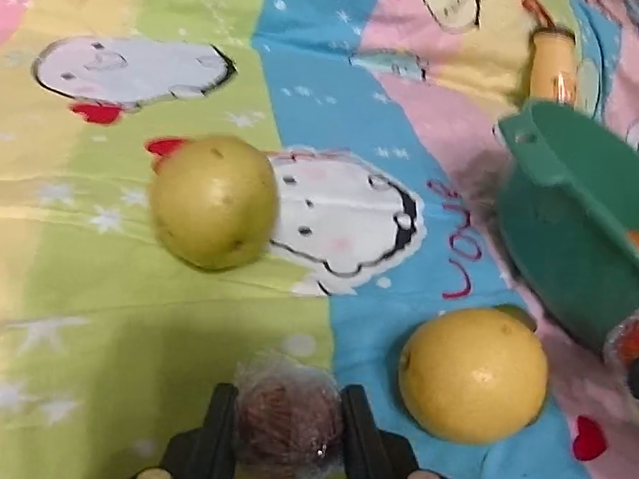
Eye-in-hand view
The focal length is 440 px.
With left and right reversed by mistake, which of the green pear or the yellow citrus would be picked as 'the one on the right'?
The green pear
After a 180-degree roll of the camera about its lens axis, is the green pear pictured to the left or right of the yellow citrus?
Right
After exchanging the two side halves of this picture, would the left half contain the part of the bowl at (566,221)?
Yes
